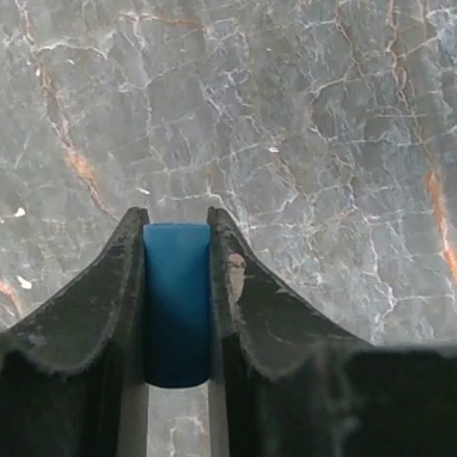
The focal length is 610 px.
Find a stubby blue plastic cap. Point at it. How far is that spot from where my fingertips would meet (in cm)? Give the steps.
Where the fingertips would meet: pixel (180, 220), depth ~ 14.9 cm
Stubby blue plastic cap: pixel (176, 241), depth ~ 12.0 cm
Forward = object depth - fingertip depth = 12.0 - 14.9 = -2.9 cm
Right of the fingertips ~ 0.0 cm
Down from the fingertips ~ 0.1 cm
Straight-line distance = sqrt(forward**2 + right**2 + down**2) = sqrt((-2.9)**2 + 0.0**2 + 0.1**2) = 2.9 cm
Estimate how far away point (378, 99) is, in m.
0.234
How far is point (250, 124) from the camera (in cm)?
26.2
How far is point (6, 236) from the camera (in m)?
0.353
